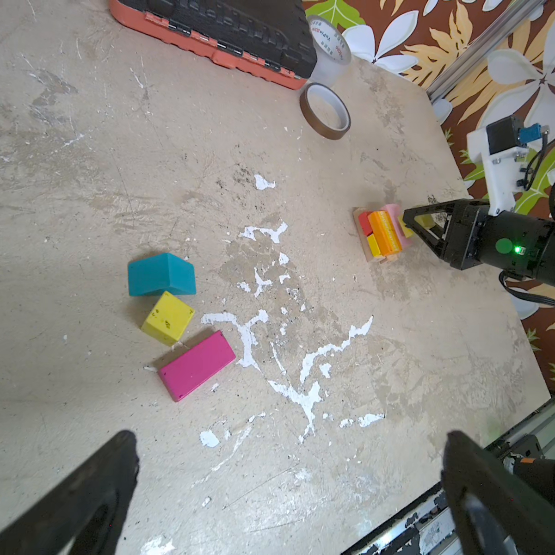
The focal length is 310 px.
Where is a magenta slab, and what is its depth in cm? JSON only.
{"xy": [206, 359], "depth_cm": 27.3}
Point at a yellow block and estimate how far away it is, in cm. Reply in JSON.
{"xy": [167, 322], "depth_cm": 25.2}
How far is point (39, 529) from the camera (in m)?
0.060
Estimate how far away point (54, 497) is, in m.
0.068
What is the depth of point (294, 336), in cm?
34.4
